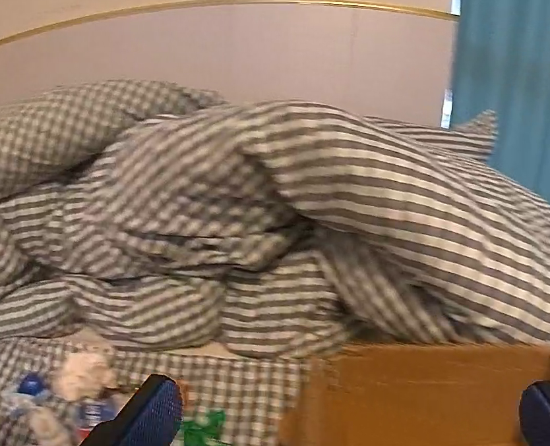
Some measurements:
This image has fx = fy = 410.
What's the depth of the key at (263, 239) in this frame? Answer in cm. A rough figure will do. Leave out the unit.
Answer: No key in this image.
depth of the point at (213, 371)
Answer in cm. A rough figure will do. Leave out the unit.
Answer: 52
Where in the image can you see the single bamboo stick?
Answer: Not in this picture.
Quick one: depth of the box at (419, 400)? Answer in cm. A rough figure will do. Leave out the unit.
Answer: 35
